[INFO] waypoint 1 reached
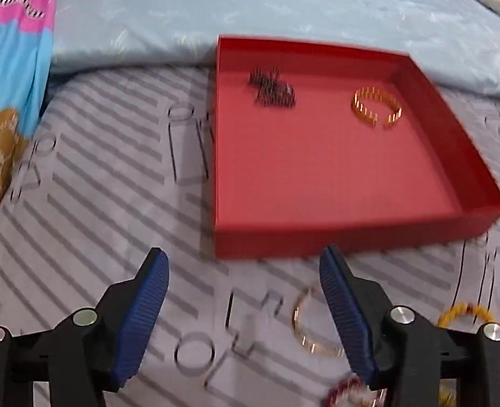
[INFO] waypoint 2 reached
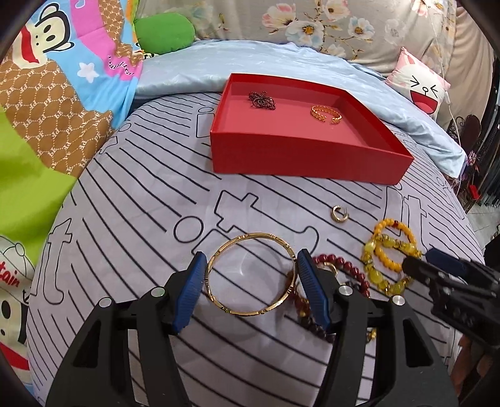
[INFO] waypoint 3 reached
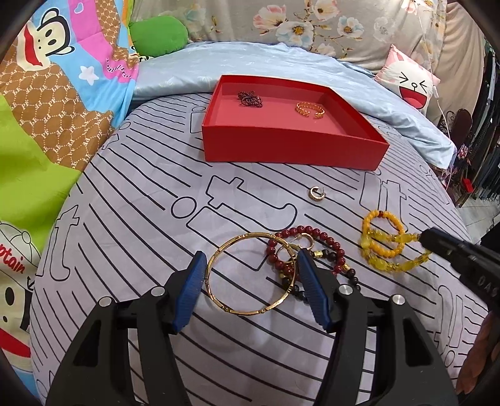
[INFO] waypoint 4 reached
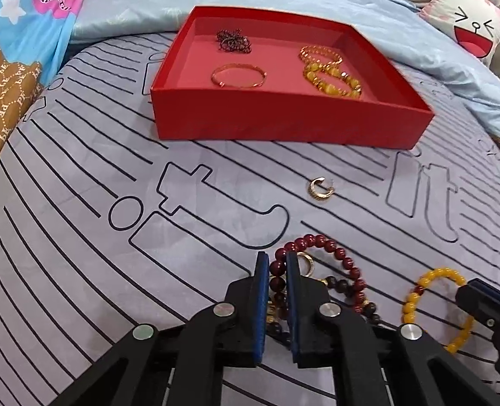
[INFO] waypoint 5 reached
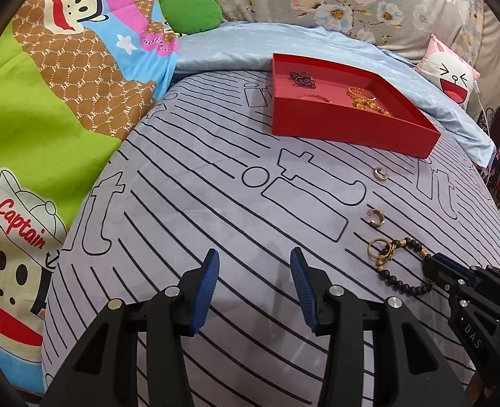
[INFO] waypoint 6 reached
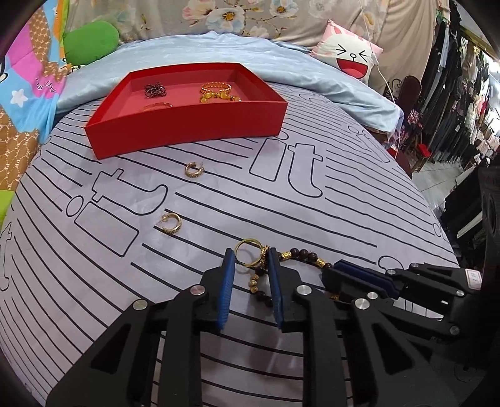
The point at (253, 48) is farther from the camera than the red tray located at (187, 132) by 43 cm.
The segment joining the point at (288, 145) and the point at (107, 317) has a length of 26 cm.
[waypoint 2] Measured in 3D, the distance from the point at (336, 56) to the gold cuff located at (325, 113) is 95 cm.
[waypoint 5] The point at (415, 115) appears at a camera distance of 22 cm.
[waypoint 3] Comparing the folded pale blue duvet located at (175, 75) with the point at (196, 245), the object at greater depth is the folded pale blue duvet located at (175, 75).
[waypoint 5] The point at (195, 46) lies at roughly 40 cm from the camera.
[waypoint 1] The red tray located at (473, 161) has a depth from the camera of 26 cm.
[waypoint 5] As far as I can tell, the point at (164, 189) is 17 cm from the camera.
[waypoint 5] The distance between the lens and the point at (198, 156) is 20 cm.
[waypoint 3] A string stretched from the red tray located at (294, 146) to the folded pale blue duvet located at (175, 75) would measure 35 cm.
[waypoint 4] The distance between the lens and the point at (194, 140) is 20 cm.
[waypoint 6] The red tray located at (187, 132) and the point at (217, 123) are 3 cm apart.
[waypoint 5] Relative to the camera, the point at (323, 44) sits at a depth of 52 cm.
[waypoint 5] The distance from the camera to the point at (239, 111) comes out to 26 cm.
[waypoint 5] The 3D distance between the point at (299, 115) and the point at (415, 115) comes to 22 cm.
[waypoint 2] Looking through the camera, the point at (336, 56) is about 82 cm away.
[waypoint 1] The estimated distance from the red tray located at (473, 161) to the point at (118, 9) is 47 cm.
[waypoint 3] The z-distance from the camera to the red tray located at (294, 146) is 21 cm.
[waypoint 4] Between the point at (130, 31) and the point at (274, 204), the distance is 35 cm.
